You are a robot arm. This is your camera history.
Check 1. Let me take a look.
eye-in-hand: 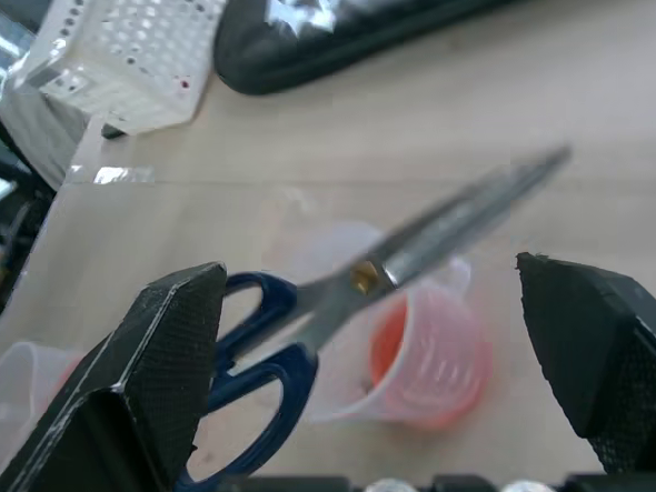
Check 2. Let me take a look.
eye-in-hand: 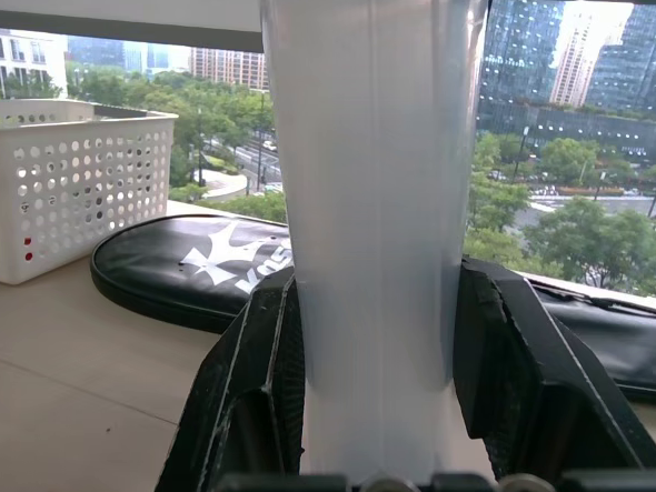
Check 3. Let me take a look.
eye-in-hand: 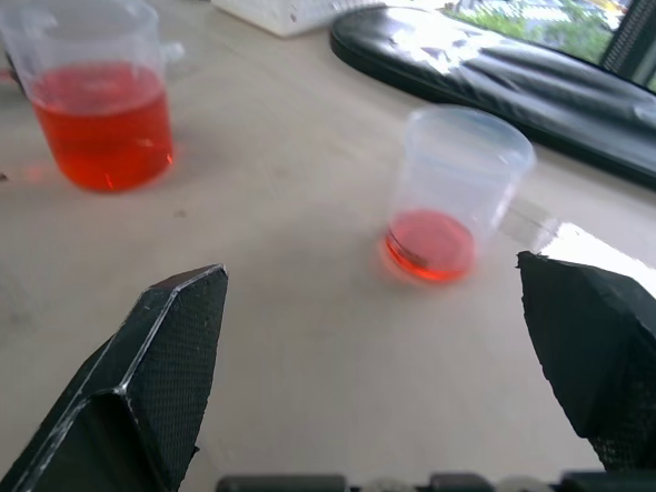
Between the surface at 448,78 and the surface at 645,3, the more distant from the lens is the surface at 645,3.
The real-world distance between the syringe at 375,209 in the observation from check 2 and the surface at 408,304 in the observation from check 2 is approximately 18 mm.
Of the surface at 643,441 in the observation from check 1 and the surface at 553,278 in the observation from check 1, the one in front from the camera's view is the surface at 643,441 in the observation from check 1.
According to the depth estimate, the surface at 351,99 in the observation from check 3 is 440 mm from the camera.
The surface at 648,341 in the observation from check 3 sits 64 mm from the camera.
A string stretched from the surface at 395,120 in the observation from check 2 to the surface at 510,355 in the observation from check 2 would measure 39 mm.
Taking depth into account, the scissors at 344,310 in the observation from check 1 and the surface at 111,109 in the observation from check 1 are 434 mm apart.
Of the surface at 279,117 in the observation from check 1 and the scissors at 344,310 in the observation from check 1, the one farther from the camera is the surface at 279,117 in the observation from check 1.
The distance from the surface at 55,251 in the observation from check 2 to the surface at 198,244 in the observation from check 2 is 120 mm.
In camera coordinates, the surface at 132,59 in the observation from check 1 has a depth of 414 mm.
